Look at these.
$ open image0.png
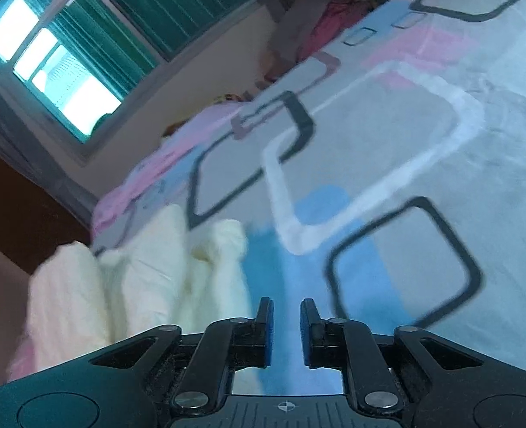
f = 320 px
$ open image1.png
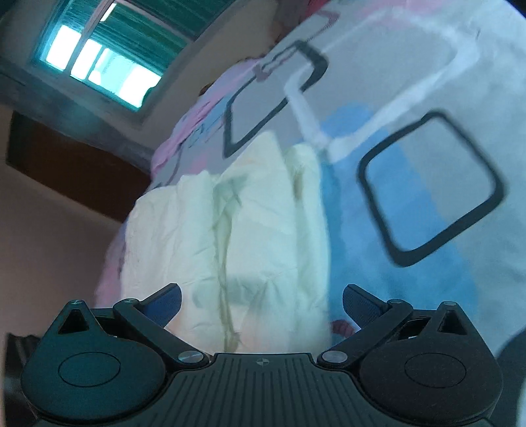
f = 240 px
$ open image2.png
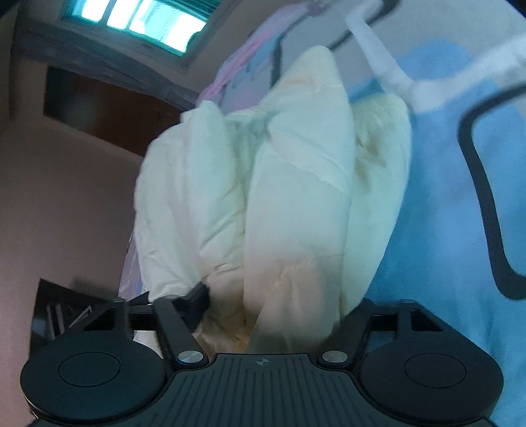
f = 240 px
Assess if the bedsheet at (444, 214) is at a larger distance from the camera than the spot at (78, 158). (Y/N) N
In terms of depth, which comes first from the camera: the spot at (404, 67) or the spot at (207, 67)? The spot at (404, 67)
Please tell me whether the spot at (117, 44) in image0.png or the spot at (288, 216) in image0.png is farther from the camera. The spot at (117, 44) in image0.png
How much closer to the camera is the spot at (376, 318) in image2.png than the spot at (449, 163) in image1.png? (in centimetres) 5.0 centimeters
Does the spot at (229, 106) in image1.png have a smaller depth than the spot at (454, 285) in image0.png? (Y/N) N
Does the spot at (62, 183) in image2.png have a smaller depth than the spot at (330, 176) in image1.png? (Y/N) N
